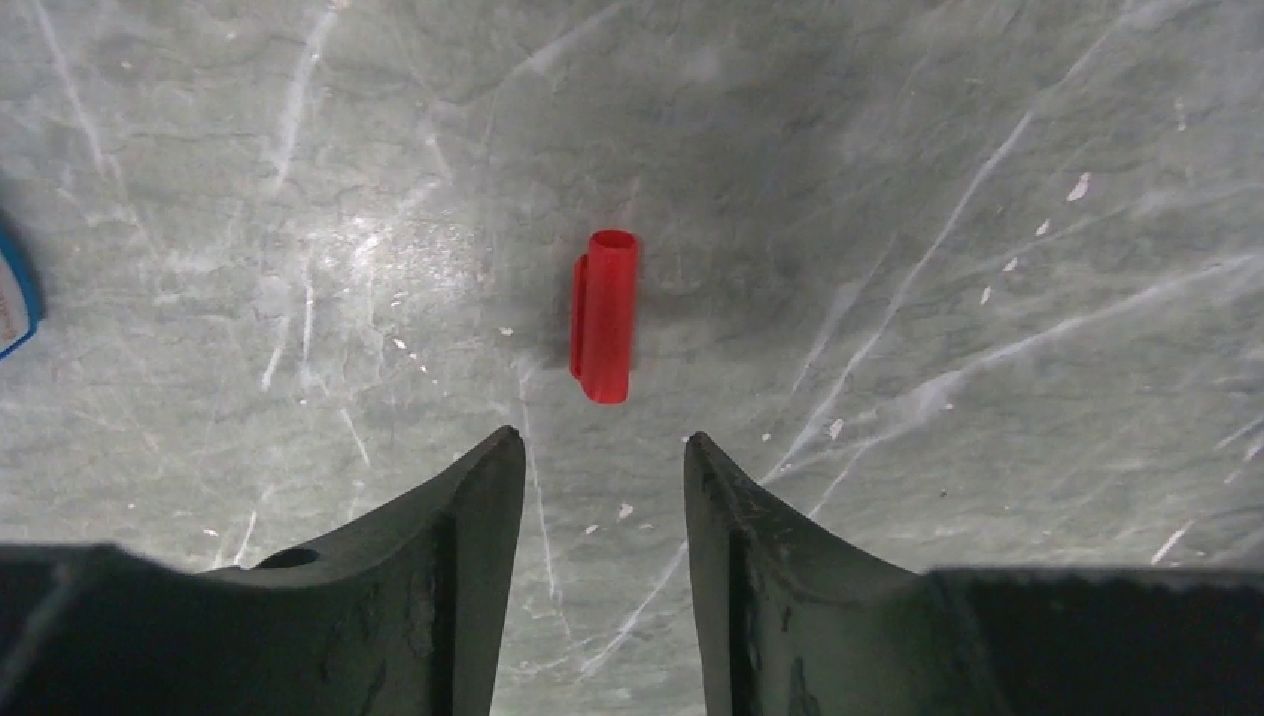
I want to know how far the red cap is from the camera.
It's about 14.5 cm away.
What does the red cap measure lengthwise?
I'd say 4.2 cm.
